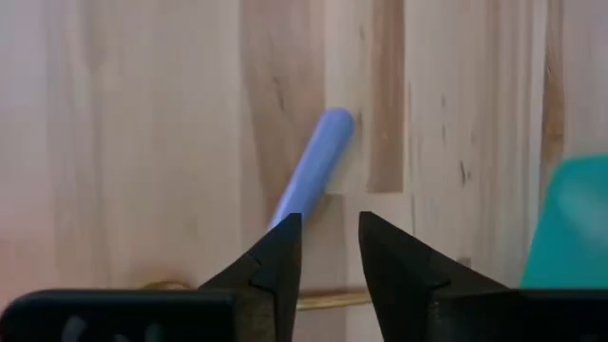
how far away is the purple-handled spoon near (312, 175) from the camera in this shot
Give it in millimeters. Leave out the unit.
156
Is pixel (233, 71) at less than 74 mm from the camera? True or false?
false
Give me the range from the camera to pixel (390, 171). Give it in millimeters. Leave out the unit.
165
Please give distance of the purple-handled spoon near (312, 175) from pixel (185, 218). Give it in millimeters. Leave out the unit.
66
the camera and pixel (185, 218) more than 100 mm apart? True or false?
true
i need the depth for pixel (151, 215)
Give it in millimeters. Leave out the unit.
149
